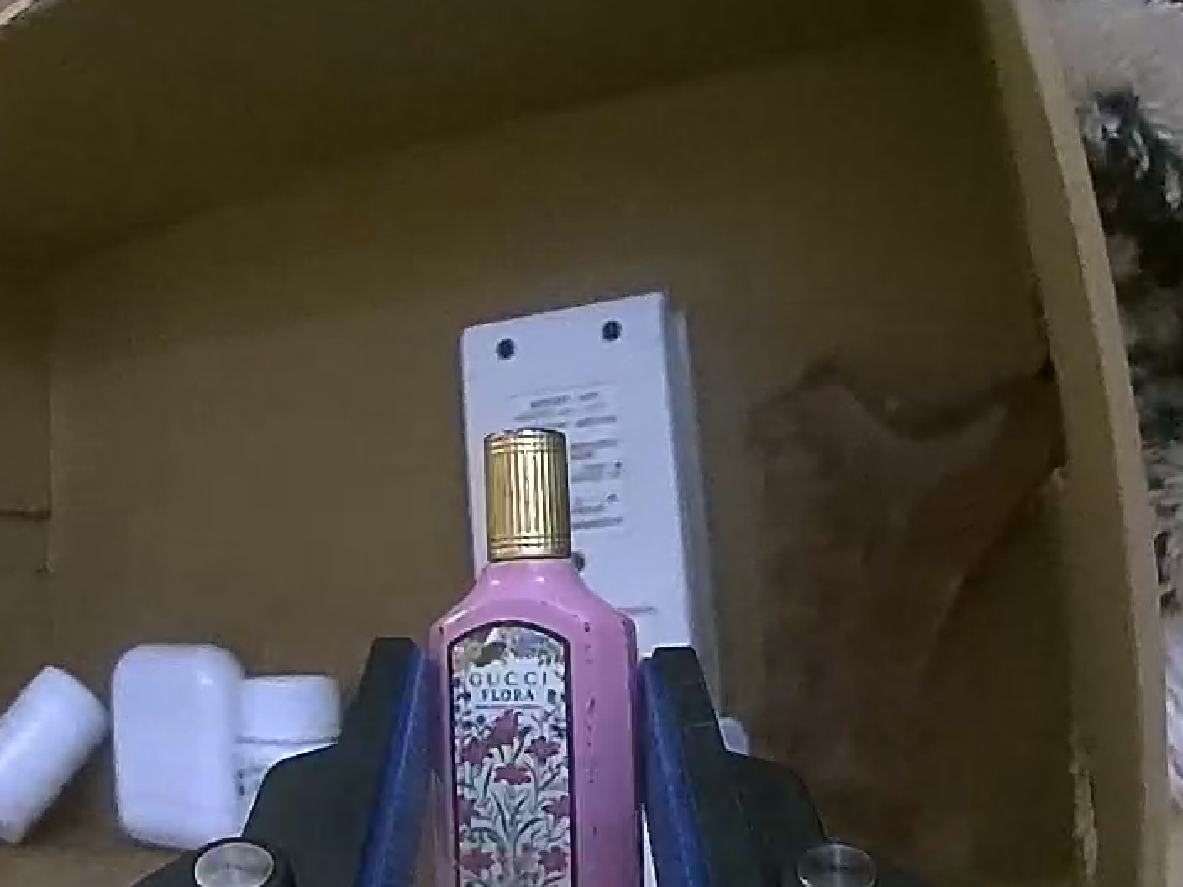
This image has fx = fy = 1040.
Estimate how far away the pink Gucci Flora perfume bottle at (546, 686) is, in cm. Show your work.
True size ≈ 2.4 cm
Edges: (432, 689), (639, 685)
Size in the image = √((639 − 432)² + (689 − 685)²) = 207 px
Depth = focal length × true size ÷ size in the image = 1040 × 2.4 ÷ 207 = 12.1 cm
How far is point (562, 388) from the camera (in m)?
0.207
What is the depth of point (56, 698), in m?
0.259
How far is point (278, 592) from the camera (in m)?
0.255
